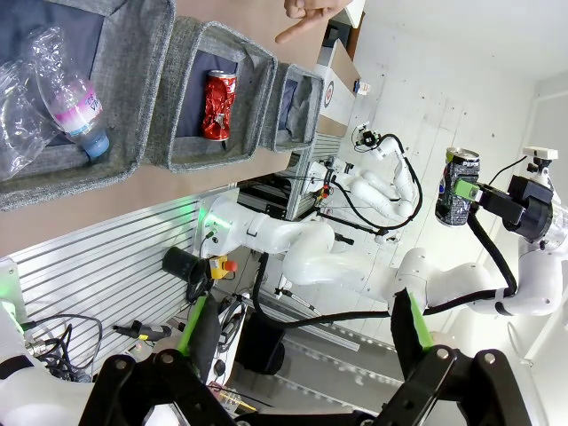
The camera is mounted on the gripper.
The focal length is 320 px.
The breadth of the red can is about 5 centimetres.
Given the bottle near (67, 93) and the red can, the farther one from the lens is the red can.
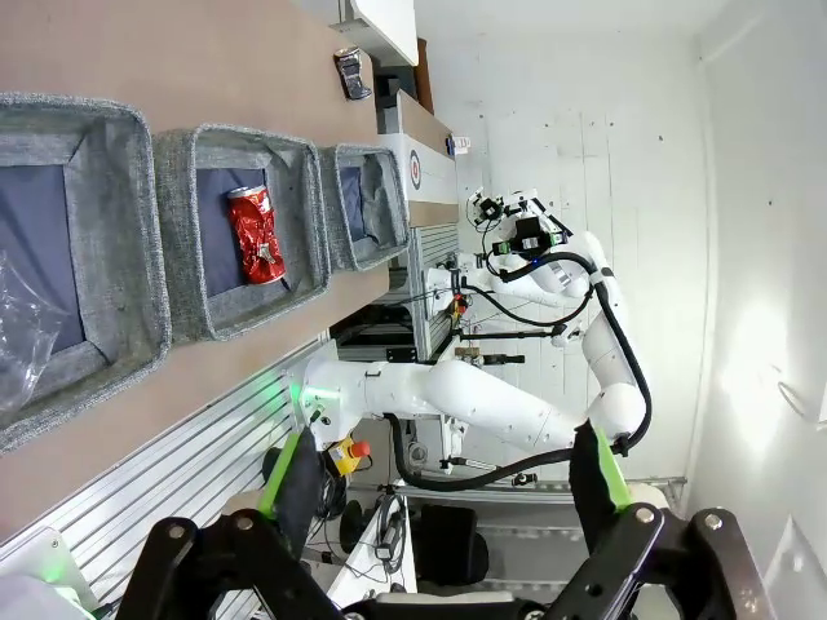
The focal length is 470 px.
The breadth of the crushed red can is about 5 centimetres.
